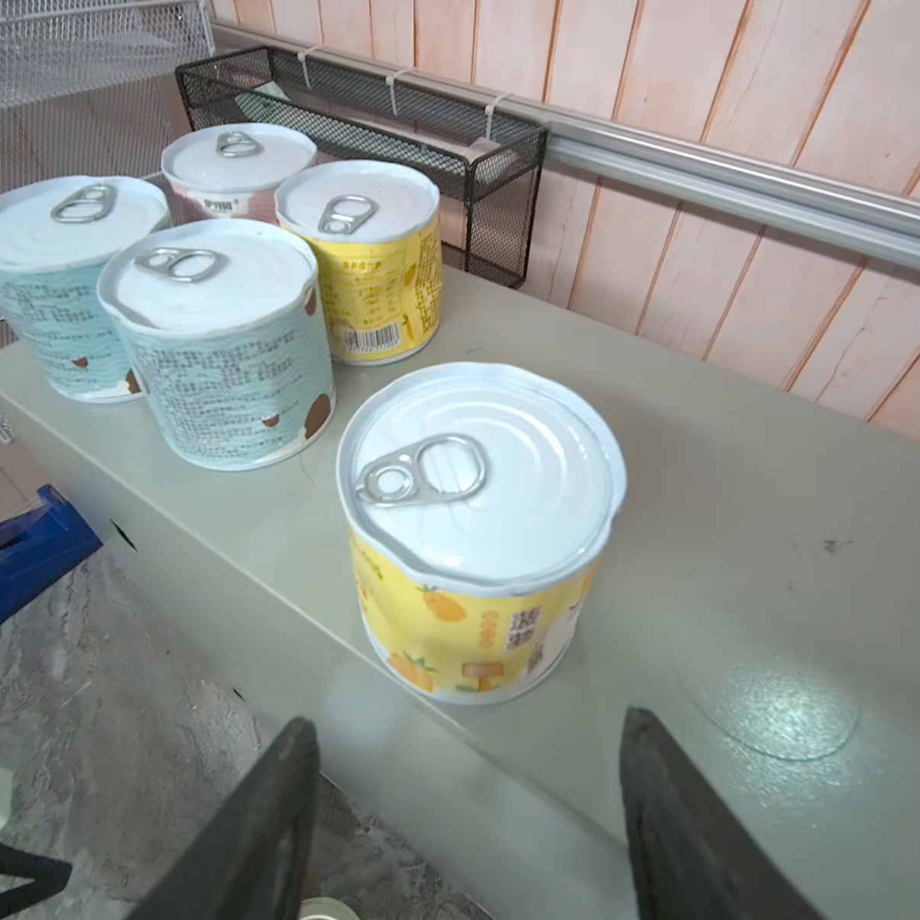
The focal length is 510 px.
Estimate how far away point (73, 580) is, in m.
0.56
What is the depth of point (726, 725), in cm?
15.3
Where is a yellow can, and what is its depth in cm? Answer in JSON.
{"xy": [482, 481], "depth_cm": 12.8}
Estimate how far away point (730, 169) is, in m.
0.37
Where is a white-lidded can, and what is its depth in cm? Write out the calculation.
Location: (211, 301)
Edges: (183, 226), (289, 455)
Size in the image = √((289 - 183)² + (455 - 226)²) = 252 px
Actual size ≈ 9.7 cm
Distance = focal length · actual size / size in the image = 510 · 9.7 / 252 = 19.6 cm
